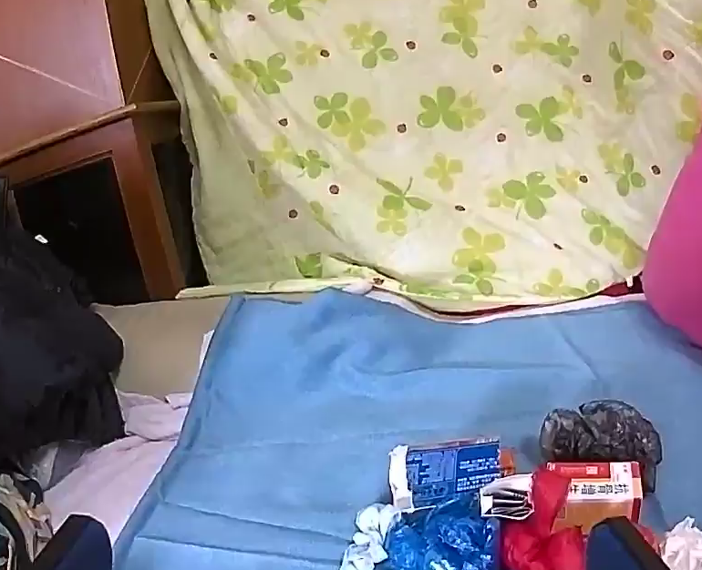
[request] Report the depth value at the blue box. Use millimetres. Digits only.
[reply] 441
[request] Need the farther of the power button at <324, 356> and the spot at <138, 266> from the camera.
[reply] power button not found
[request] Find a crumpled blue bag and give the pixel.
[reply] <442, 546>
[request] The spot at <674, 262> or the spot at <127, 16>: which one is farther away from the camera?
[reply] spot at <127, 16>
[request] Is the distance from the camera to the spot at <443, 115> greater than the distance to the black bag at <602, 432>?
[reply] yep
